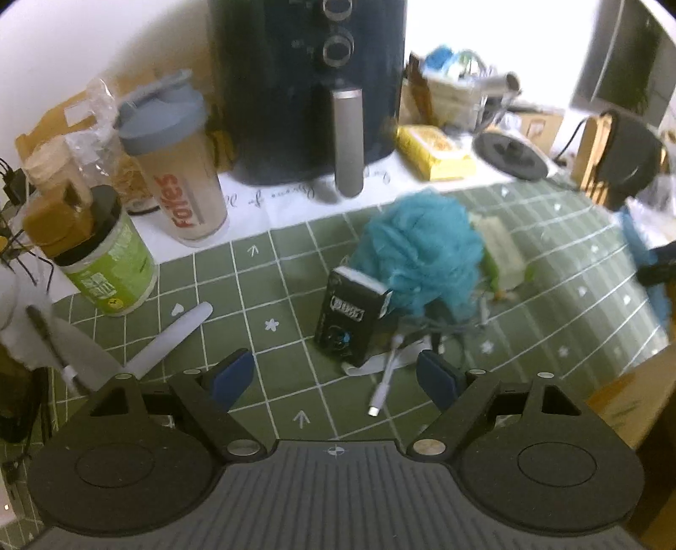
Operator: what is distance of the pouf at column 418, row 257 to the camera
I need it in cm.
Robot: Approx. 24.3 cm
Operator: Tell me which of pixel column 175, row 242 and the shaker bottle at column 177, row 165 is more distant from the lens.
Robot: Pixel column 175, row 242
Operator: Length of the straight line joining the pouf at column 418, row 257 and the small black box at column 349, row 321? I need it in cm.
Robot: Approx. 7.5 cm
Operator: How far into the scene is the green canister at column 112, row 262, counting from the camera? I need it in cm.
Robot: Approx. 25.3 cm
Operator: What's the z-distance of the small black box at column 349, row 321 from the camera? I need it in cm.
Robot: Approx. 25.3 cm
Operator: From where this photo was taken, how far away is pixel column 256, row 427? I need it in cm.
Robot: Approx. 24.8 cm
